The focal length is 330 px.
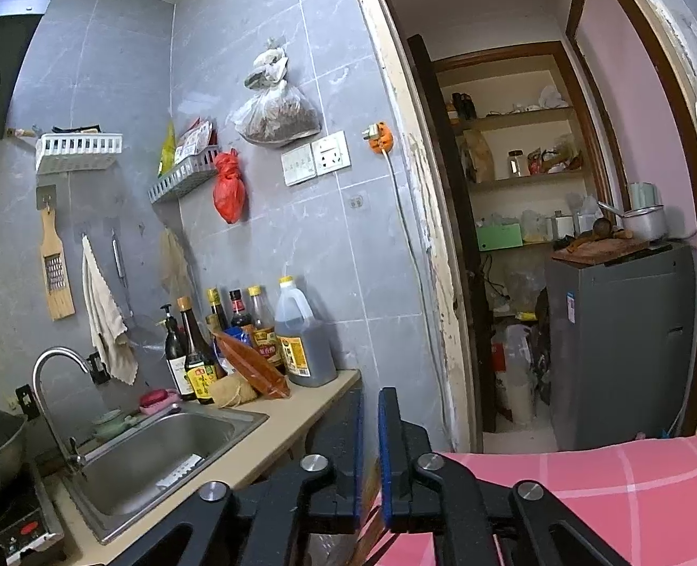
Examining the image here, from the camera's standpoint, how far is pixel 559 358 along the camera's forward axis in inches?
44.56

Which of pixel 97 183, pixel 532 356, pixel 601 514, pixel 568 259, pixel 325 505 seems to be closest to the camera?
pixel 325 505

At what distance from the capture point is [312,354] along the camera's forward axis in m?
0.704

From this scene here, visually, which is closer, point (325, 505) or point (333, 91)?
point (325, 505)

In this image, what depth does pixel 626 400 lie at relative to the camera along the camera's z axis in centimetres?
76.2

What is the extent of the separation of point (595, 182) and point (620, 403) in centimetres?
122.5

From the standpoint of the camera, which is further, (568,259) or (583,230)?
(583,230)

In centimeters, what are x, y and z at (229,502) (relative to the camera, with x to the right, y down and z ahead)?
(-2.8, 4.9, 5.9)

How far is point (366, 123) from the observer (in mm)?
651

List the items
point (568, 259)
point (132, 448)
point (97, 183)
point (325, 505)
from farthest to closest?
1. point (568, 259)
2. point (97, 183)
3. point (132, 448)
4. point (325, 505)

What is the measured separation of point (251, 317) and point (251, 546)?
2.770 feet

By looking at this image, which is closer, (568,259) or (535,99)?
(568,259)

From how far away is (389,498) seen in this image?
6.5 centimetres

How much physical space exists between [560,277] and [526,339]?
488mm

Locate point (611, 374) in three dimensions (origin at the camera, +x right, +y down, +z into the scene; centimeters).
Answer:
(86.5, 27.8, 78.6)

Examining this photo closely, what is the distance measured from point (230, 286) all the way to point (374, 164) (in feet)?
1.743

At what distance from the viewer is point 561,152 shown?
4.898 feet

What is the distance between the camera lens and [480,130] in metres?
1.736

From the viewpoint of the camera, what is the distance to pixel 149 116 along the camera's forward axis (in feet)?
2.811

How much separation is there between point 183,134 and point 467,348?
1.027 metres

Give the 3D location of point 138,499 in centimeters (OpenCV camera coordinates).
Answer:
(-51.2, 49.2, 52.6)

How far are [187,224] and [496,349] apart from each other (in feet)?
4.598

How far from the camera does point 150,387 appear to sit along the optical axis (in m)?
0.777
